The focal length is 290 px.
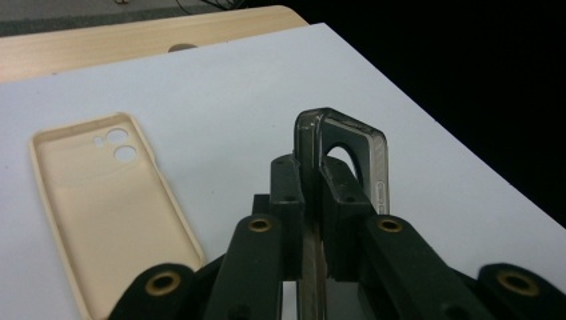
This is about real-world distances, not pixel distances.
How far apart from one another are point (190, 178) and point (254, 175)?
0.06m

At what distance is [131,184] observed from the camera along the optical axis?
0.783 feet

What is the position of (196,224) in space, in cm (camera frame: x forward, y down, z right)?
(23.6, 5.3, -7.0)

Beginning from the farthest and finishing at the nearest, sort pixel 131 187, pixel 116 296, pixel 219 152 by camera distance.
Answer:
1. pixel 219 152
2. pixel 131 187
3. pixel 116 296

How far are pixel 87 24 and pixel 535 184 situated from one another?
5.740ft

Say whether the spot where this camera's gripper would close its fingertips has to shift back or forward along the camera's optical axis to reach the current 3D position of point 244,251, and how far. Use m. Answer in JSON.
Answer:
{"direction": "back", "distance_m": 0.052}

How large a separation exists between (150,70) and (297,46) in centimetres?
21.4

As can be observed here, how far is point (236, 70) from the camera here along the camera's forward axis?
364 millimetres

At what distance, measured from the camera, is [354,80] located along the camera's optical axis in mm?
420

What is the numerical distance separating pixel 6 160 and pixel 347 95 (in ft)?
1.18

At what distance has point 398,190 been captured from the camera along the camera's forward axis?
1.051ft

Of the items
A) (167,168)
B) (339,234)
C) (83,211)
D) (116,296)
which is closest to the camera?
(339,234)

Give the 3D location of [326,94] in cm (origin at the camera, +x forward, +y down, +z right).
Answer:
(38.5, -8.8, 5.8)

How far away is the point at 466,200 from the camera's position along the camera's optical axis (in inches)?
13.35

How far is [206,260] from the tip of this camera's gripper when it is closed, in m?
0.15

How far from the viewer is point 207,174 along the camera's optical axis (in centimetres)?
26.6

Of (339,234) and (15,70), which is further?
(15,70)

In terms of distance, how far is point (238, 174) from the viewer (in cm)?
27.6

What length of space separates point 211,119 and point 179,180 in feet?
0.27

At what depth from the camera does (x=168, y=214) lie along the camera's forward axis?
233 millimetres

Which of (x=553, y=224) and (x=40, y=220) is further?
(x=553, y=224)

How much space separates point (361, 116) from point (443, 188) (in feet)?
0.43

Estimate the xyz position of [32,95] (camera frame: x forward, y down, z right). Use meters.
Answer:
(0.262, -0.059, -0.228)

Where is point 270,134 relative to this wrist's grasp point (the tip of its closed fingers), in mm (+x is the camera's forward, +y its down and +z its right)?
(203, -36, -23)

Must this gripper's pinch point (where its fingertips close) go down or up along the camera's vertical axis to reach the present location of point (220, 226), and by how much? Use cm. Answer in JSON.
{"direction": "down", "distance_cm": 4.7}

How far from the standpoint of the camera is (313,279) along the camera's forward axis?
0.306ft

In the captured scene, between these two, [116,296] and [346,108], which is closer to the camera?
[116,296]
